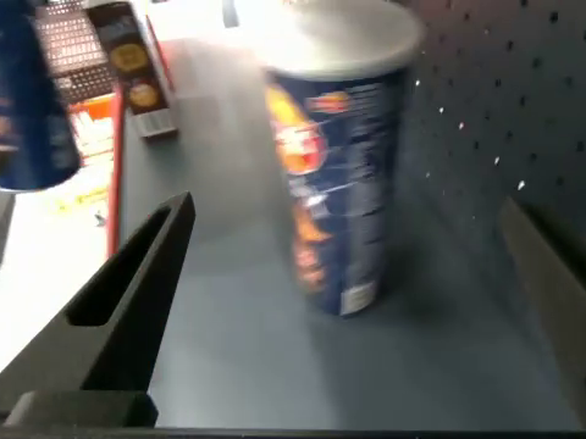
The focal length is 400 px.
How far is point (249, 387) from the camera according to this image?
0.934 ft

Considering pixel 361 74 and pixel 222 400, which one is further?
pixel 222 400

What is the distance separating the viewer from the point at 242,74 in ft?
1.96

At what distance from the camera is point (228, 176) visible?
438 mm

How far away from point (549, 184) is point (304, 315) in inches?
7.90

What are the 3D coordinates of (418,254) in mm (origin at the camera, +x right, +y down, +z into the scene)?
(114, 32, 356)

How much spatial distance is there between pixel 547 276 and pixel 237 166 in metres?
0.39

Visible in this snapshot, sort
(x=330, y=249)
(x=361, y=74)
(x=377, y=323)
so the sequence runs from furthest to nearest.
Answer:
(x=377, y=323), (x=330, y=249), (x=361, y=74)

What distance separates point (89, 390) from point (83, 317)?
21mm

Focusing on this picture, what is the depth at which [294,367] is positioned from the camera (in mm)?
292

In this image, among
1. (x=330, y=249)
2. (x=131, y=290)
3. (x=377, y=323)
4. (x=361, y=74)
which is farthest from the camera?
(x=377, y=323)

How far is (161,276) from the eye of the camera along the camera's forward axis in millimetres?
97

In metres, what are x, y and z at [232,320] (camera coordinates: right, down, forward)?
(-0.047, 0.080, 0.321)

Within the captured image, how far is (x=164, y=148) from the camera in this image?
48.0 centimetres

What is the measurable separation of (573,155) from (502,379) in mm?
162

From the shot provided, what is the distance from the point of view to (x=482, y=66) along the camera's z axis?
29.0cm

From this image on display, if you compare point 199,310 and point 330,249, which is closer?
point 330,249

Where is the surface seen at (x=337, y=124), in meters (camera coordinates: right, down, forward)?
(0.022, -0.045, 0.191)

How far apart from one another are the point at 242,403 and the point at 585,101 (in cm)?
28.5

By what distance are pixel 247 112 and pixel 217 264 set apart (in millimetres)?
243

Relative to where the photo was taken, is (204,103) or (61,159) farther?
(204,103)

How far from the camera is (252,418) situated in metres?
0.27

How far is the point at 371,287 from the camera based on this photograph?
11.62 inches
